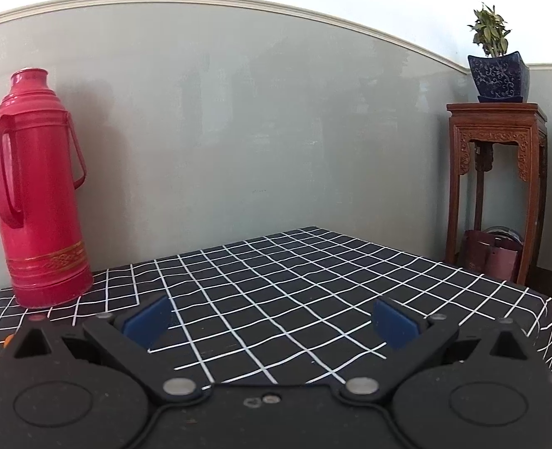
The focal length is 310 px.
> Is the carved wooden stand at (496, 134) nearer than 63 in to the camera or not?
Yes.
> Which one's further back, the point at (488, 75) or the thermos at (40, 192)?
point at (488, 75)
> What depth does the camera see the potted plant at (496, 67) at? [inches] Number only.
26.3
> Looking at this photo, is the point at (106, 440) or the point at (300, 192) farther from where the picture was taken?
point at (300, 192)
